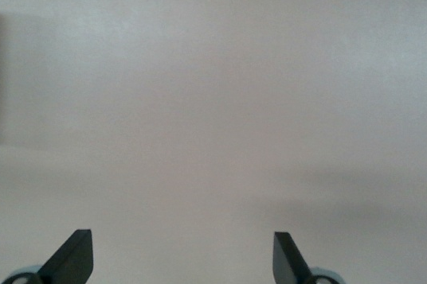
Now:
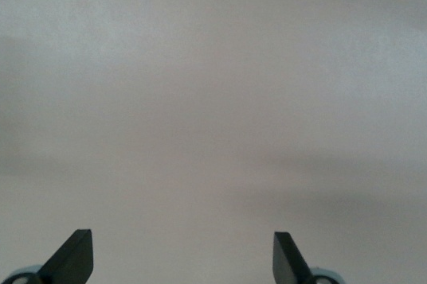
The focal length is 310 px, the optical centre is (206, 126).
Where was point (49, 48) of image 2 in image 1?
[75, 26]
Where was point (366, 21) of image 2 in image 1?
out of view
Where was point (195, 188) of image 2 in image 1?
[213, 162]
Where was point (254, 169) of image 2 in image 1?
[271, 143]
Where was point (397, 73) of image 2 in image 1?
[414, 47]
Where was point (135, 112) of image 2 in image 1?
[156, 87]
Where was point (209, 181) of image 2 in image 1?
[226, 155]
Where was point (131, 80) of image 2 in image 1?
[152, 56]
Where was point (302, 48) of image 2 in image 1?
[318, 23]
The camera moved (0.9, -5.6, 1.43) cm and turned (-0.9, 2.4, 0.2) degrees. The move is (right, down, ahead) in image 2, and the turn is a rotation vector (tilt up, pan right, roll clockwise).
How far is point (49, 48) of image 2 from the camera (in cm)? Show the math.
Match in image 1: (75, 26)
Lens distortion: small
With the camera's turn undone = (75, 26) rotated by (0.9, -2.4, -0.2) degrees = (58, 19)
Disparity in y = 19 − 48 = -29 px
Pixels from centre = 19 − 126 = -107 px
Depth = (focal length × move down − pixels from centre × move ahead) / disparity = (310 × (-5.6) − (-107) × 1.43) / (-29) = (-1736 − (-153.01)) / (-29) = -1582.99 / (-29) = 54.6 cm
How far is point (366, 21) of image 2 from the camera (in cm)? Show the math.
Match in image 1: out of view, so can't triangulate
Estimated depth ≈ 52.2 cm
